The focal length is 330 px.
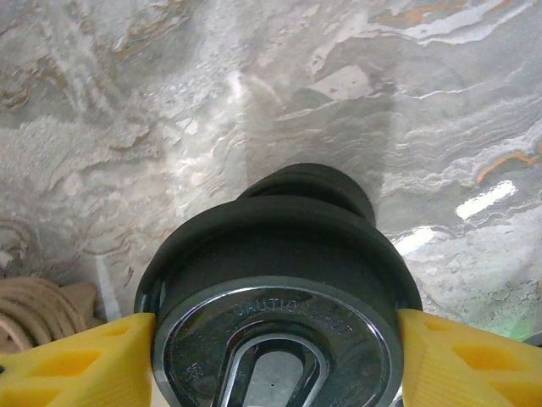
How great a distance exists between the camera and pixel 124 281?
295 millimetres

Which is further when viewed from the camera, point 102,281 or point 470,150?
point 102,281

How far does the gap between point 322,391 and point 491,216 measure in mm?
168

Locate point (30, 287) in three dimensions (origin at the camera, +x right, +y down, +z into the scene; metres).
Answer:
(-0.185, 0.064, 0.251)

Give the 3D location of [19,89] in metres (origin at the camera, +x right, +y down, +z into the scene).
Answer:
(-0.206, -0.093, 0.267)

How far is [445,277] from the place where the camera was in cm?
21.8

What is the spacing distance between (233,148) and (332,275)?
0.554 ft

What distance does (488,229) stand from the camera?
203 mm

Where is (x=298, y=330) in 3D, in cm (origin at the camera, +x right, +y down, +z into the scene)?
(0.7, 3.1, 8.2)

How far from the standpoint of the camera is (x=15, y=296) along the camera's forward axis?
9.46 inches

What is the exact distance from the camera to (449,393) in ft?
0.214

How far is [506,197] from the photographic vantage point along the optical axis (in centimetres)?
19.5

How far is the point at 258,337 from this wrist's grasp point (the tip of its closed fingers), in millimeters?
13

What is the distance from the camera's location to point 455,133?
19.3cm

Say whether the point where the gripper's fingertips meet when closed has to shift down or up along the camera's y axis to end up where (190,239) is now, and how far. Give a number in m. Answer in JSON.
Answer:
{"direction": "up", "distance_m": 0.026}

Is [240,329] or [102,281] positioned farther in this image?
[102,281]

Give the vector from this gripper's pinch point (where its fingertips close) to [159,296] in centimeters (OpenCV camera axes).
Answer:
(-3.4, -0.8, 0.3)

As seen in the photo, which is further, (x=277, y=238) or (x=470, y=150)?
(x=470, y=150)

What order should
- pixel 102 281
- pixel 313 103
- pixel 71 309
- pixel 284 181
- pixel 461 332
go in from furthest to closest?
pixel 102 281 → pixel 71 309 → pixel 313 103 → pixel 284 181 → pixel 461 332

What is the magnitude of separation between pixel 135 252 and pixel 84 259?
0.060 meters

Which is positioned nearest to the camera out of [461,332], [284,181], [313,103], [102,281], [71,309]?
[461,332]

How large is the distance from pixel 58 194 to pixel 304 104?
0.749ft

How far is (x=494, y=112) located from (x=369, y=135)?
0.224ft

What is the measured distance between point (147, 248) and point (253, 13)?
195 millimetres

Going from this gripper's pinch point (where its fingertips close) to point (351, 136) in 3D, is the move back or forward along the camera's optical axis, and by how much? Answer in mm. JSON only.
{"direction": "forward", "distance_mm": 116}

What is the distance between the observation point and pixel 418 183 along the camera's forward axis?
20.6cm

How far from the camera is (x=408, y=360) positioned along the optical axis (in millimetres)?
84
